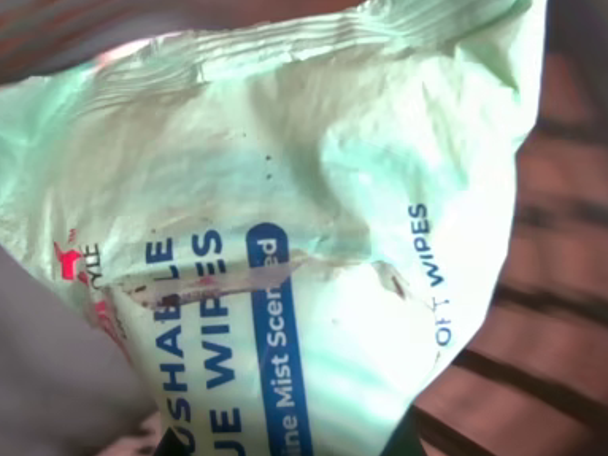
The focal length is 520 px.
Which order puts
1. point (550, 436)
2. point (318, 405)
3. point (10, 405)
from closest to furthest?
1. point (318, 405)
2. point (10, 405)
3. point (550, 436)

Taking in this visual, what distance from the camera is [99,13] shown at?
27.9 centimetres

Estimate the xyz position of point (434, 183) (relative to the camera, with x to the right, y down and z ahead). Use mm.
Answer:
(19, -6, 77)

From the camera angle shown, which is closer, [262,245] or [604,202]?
[262,245]

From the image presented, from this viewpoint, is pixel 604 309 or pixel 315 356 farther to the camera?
pixel 604 309

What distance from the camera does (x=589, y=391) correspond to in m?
0.488

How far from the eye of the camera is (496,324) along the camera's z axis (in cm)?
45.8

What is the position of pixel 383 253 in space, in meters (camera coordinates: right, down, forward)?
(0.011, 0.004, 0.077)

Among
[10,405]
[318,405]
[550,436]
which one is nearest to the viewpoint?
[318,405]

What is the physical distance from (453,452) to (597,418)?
0.150m

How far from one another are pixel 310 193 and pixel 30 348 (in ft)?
0.977

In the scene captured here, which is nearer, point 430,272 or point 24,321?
point 430,272

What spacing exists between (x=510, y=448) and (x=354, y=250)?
45.8 centimetres

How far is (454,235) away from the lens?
79mm

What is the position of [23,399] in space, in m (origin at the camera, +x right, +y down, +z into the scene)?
(-0.174, 0.107, 0.305)

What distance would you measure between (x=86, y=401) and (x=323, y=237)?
11.77 inches

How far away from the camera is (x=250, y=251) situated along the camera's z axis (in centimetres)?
7.3

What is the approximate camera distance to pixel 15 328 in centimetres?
30.3

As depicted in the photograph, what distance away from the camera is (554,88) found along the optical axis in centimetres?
48.6

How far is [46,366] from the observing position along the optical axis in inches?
12.16

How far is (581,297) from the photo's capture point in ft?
1.604
